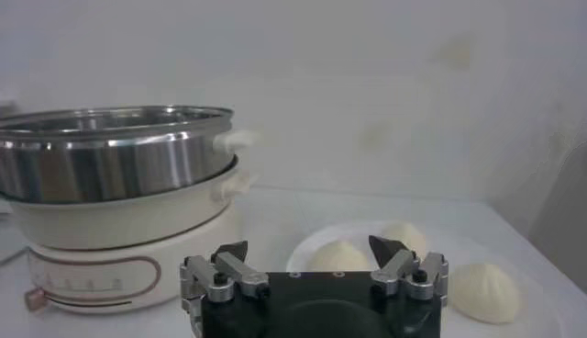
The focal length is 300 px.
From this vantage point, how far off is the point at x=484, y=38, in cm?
About 60.1 cm from the camera.
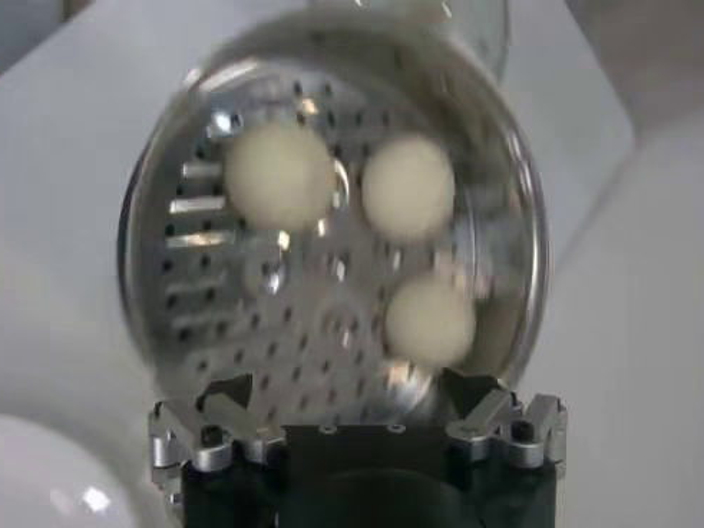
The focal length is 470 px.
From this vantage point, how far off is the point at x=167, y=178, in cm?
About 29.3 cm from the camera.
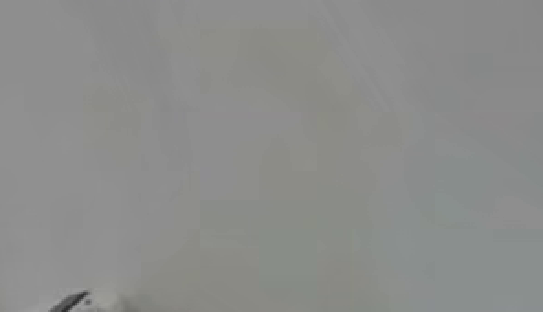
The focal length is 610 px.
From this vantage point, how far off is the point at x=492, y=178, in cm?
About 64.3 cm from the camera.
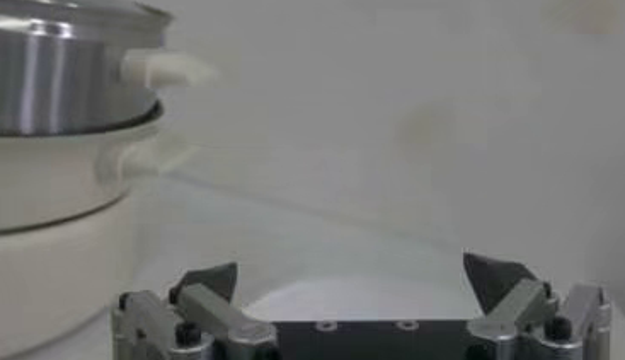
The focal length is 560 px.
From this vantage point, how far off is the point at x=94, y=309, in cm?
About 40.2 cm from the camera.
